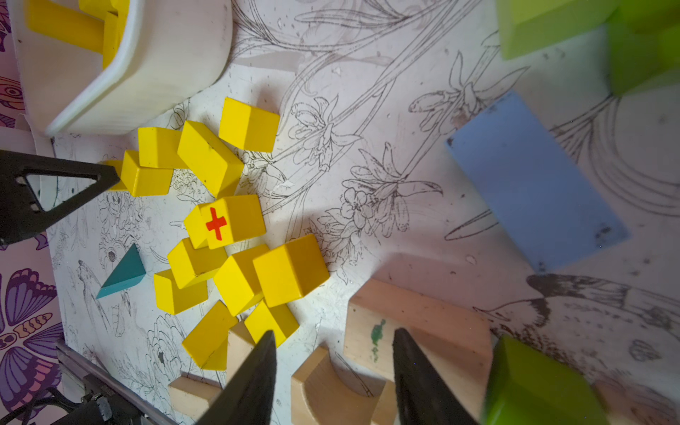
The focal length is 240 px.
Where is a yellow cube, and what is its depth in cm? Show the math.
Pixel: (291, 269)
Edge pixels: (259, 282), (323, 259)
Apparent size = √((323 - 259)² + (282 - 259)²) = 68 px
Actual size ≈ 4.0 cm
Depth = focal length · actual size / apparent size = 240 · 4.0 / 68 = 14.1 cm
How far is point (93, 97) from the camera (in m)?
0.156
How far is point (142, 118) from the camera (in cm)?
23.0
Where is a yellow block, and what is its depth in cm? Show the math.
Pixel: (213, 163)
Edge pixels: (182, 131), (236, 188)
Apparent size = √((236 - 182)² + (188 - 131)²) = 79 px
Actual size ≈ 6.2 cm
Depth = focal length · actual size / apparent size = 240 · 6.2 / 79 = 18.8 cm
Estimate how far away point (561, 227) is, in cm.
8.5
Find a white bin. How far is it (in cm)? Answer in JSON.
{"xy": [175, 45], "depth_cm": 14.3}
